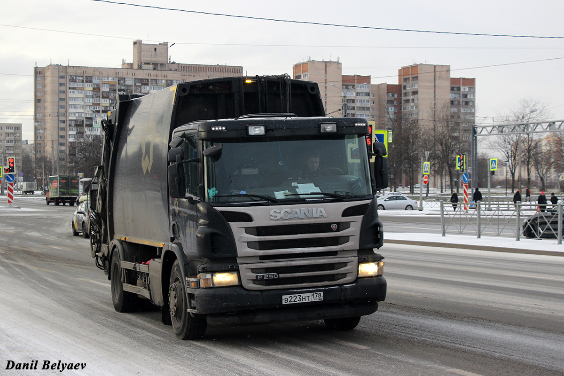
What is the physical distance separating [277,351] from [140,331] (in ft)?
7.02

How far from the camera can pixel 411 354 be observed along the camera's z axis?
606 cm

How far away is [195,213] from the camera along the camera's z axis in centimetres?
648

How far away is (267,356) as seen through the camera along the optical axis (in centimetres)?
612

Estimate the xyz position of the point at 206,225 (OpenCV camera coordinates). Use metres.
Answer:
(-0.79, 0.39, 6.27)

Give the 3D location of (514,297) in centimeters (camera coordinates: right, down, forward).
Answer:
(374, 177, 969)

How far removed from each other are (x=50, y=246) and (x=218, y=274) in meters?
16.0

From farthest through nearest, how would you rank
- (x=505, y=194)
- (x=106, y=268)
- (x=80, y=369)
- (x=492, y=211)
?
(x=505, y=194) > (x=492, y=211) > (x=106, y=268) > (x=80, y=369)

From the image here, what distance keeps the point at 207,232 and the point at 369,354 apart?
6.75ft

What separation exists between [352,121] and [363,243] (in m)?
1.37

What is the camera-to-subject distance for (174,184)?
674cm

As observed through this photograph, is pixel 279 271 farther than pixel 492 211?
No

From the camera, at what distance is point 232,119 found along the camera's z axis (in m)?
6.59

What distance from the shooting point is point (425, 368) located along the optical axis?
5.52 metres

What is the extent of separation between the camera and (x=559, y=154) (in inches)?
2697

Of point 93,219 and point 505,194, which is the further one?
point 505,194

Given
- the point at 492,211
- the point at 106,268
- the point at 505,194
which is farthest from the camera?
the point at 505,194

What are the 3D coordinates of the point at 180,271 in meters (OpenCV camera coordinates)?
(-1.14, 0.94, 6.77)

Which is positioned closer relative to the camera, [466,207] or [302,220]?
[302,220]

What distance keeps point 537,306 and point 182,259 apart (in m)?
5.48

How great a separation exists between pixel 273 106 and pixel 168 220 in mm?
2171

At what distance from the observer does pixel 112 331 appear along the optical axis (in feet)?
24.7

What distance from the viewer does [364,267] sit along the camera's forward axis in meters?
6.70
